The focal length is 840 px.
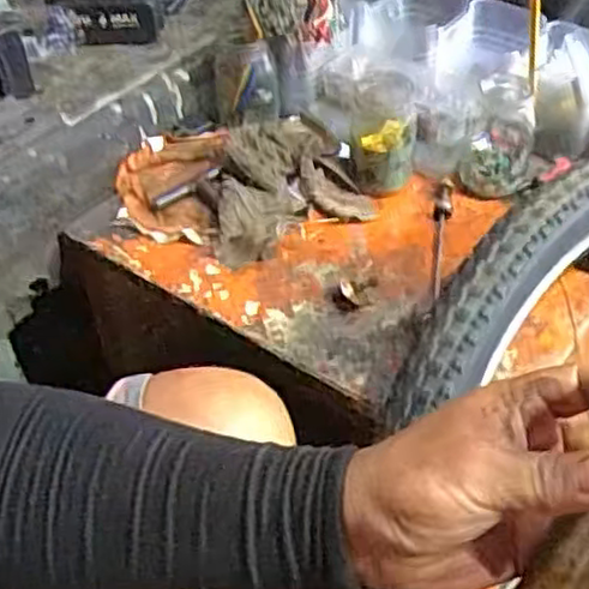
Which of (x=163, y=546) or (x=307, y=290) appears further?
(x=307, y=290)

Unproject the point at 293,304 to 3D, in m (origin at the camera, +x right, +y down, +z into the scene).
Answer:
(-0.001, 0.008, 0.704)

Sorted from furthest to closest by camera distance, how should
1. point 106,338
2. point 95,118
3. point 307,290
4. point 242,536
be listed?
point 106,338 → point 95,118 → point 307,290 → point 242,536

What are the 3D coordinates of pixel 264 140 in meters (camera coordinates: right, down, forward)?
(-0.029, -0.147, 0.795)

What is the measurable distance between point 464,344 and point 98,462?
24.8 centimetres

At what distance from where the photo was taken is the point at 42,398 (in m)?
0.47

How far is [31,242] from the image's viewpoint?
76.2 cm

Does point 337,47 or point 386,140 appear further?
point 337,47

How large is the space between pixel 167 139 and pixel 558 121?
0.39 m

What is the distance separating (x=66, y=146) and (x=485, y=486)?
535 mm

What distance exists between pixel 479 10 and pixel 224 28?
275 mm

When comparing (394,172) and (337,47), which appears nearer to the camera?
(394,172)

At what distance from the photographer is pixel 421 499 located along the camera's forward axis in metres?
0.37

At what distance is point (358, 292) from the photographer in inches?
27.62

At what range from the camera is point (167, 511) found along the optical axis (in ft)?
1.40

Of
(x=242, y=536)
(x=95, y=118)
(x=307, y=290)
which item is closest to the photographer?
(x=242, y=536)

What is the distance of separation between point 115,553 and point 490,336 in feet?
0.89

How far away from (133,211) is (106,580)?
0.41m

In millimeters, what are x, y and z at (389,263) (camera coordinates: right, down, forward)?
(84, -28, 739)

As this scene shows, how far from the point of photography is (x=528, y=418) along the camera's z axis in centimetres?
39.8

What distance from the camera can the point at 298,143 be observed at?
0.81m

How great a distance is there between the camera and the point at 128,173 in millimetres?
816

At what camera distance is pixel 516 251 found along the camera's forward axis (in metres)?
0.57
